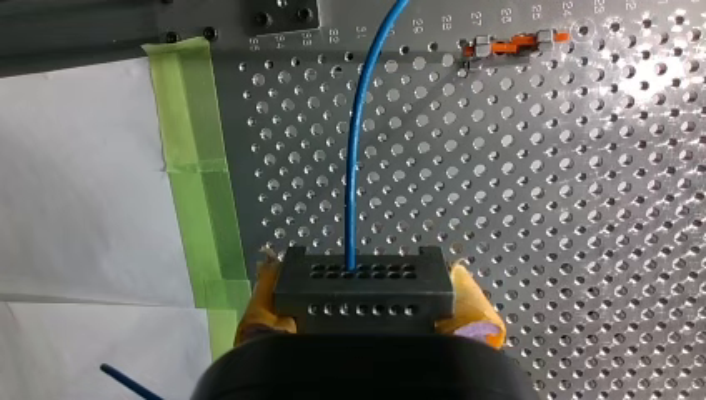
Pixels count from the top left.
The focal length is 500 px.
What's the camera's distance to the point at <62, 282> (m)? Format: JSON
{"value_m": 0.451}

is the point at <670, 365> closer than 0.19 m to the camera
Format: JSON
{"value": false}

What's the depth of the point at <29, 234> in this frame (m)? Format: JSON
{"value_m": 0.443}

What is the distance between the point at <472, 239> and the point at <62, 282>, measured point to point (m)? Format: JSON
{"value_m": 0.361}

